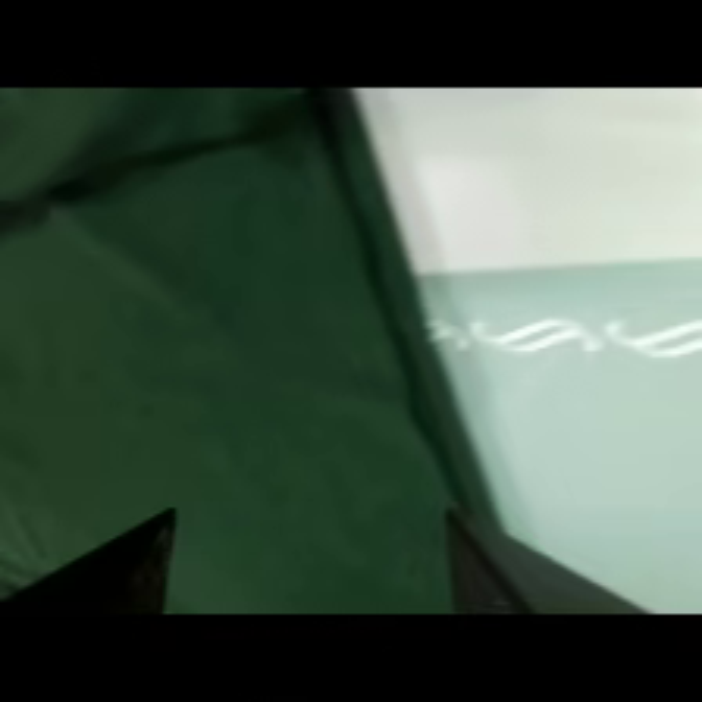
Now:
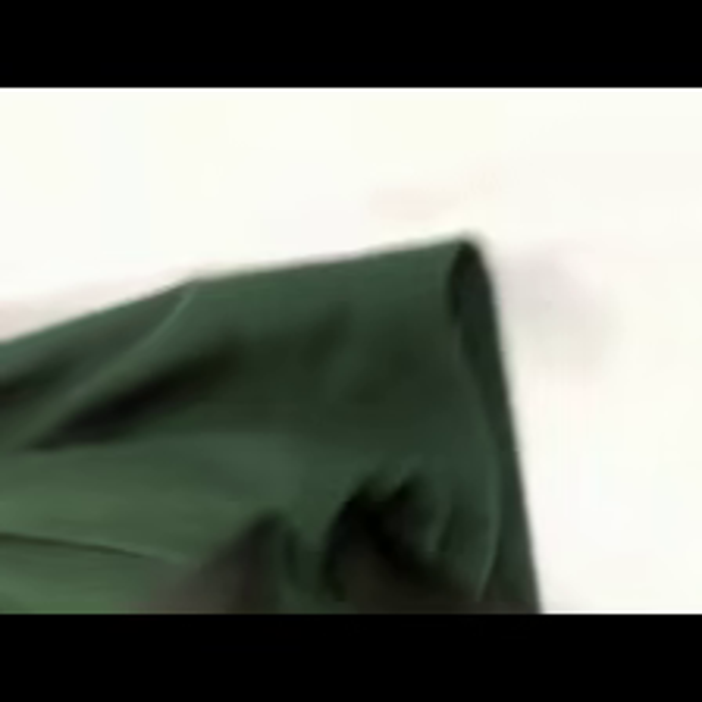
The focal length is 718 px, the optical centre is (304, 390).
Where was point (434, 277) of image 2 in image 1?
out of view
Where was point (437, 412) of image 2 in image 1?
out of view
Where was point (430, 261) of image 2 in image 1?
out of view
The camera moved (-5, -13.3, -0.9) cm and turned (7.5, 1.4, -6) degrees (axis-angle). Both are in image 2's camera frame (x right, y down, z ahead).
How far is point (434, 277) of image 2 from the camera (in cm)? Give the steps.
Same point in image 1: out of view, so can't triangulate
Depth ≈ 18.4 cm
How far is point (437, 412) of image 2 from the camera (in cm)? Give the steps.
Same point in image 1: out of view, so can't triangulate
Depth ≈ 19.4 cm
